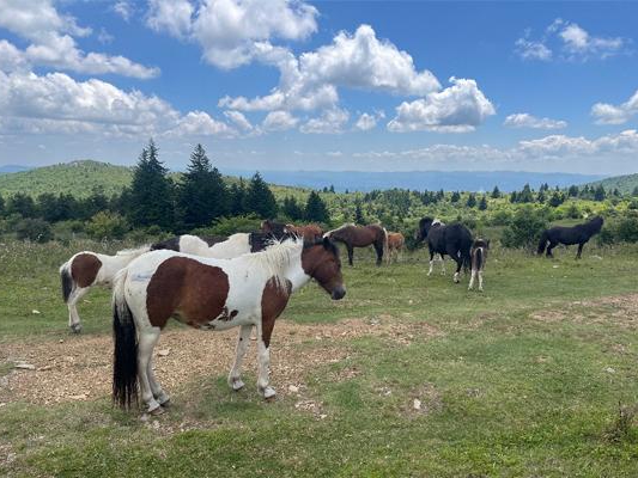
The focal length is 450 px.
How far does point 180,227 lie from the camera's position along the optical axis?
4230 cm

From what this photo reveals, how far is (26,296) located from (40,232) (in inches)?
804

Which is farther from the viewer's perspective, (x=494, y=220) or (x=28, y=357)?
(x=494, y=220)

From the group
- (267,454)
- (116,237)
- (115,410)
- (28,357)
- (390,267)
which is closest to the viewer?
(267,454)

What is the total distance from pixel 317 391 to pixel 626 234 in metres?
28.1

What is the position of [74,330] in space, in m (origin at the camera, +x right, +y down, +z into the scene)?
(-5.53, 2.08, 10.43)

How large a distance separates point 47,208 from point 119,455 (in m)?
48.6

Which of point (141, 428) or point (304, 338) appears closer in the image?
point (141, 428)

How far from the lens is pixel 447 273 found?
60.9 feet

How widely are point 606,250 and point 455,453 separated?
78.0ft

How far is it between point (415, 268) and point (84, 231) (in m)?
28.6

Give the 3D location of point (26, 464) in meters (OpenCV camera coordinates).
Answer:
(-3.27, 2.53, 5.16)

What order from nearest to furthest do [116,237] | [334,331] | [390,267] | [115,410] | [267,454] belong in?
[267,454] → [115,410] → [334,331] → [390,267] → [116,237]

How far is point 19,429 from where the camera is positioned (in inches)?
232

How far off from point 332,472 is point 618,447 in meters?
3.47

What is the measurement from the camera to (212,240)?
12.1 metres

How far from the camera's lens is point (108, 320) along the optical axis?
1167 centimetres

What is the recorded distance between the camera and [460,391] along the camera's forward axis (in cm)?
694

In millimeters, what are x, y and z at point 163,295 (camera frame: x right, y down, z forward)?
(-2064, 757, 6086)

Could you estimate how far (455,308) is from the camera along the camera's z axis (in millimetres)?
12256

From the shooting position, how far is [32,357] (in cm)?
857

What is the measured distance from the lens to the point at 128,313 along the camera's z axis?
601 cm

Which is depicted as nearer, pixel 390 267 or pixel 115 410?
pixel 115 410
